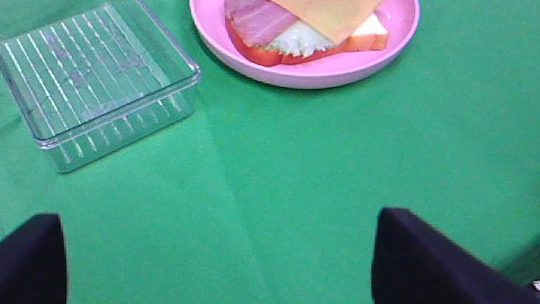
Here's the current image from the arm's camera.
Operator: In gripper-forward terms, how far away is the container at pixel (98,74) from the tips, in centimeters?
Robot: about 37.4 centimeters
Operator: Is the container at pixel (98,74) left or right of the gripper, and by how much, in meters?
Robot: left: 0.101 meters
